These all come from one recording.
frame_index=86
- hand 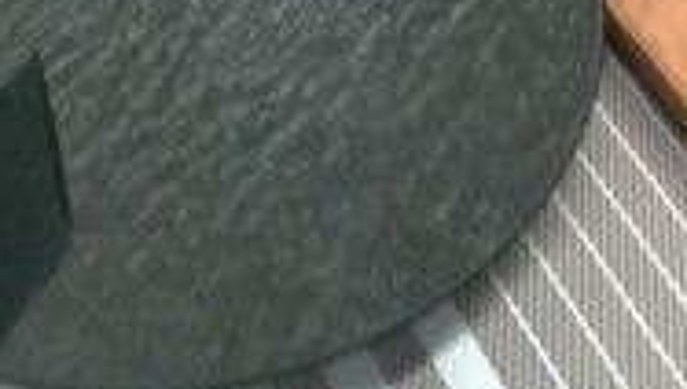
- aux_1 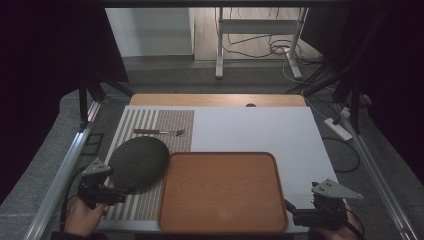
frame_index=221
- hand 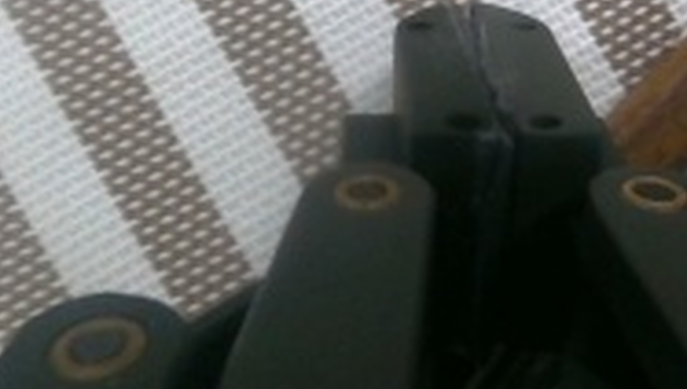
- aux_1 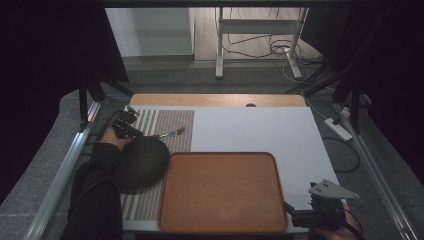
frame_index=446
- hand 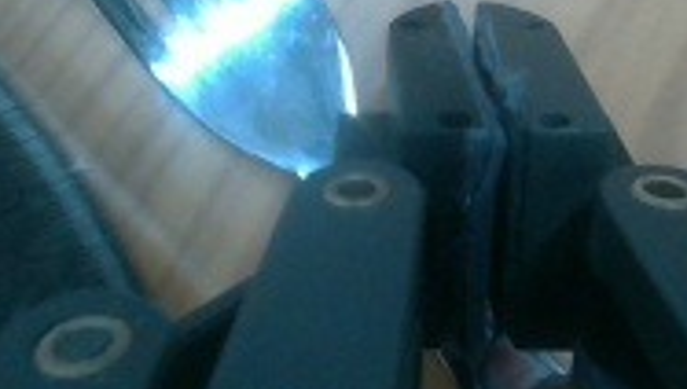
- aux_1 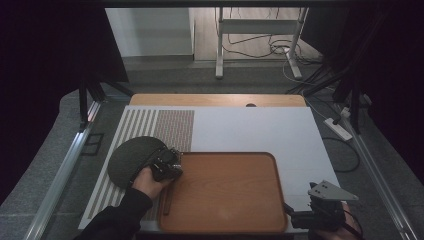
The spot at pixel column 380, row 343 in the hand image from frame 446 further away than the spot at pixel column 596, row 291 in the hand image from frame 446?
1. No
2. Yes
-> 1
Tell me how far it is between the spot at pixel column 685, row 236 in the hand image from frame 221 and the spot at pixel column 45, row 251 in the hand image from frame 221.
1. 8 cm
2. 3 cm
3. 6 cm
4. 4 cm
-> 1
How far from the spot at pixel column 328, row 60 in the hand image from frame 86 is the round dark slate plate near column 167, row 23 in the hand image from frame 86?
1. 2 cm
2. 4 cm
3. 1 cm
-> 2
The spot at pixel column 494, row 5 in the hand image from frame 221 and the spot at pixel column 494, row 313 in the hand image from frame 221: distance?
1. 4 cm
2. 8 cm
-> 1
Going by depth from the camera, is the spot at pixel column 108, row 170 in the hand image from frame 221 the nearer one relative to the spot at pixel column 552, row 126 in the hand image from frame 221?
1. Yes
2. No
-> 2
